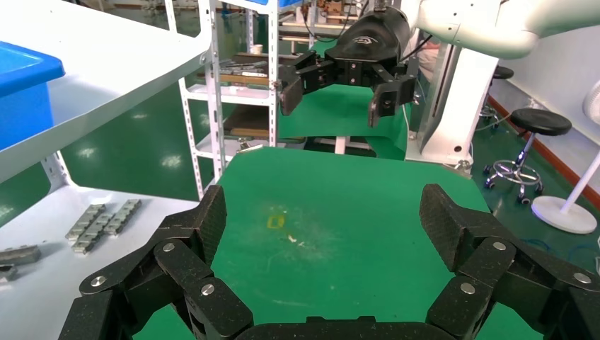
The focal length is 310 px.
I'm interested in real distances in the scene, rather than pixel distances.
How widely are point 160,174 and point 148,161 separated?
0.658ft

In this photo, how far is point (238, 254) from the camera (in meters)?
0.514

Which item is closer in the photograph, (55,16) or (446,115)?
(55,16)

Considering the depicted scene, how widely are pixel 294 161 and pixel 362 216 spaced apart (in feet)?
0.772

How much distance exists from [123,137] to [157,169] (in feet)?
1.908

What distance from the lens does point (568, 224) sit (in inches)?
71.11

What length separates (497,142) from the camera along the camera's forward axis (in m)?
2.681

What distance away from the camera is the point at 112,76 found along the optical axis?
0.451 m

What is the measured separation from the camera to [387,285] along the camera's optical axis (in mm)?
485

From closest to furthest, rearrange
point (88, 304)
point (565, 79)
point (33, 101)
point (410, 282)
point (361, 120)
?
point (88, 304), point (33, 101), point (410, 282), point (361, 120), point (565, 79)

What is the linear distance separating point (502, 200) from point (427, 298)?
75.55 inches

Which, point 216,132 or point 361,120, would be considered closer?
point 216,132

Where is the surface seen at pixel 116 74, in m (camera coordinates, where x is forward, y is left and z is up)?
(0.455, 0.274, 0.147)

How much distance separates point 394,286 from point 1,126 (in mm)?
510

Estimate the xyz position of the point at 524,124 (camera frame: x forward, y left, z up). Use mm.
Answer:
(1869, -1372, 303)

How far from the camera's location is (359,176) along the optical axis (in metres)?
0.730

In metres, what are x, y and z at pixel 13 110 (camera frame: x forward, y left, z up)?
(0.264, 0.249, 0.054)

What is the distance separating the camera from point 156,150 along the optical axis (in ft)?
7.447

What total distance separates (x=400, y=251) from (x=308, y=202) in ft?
0.660

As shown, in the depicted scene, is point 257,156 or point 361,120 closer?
point 257,156

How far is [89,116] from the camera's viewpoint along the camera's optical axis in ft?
1.088

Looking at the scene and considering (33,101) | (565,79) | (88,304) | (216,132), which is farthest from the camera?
(565,79)

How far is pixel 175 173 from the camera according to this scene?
2.057 meters
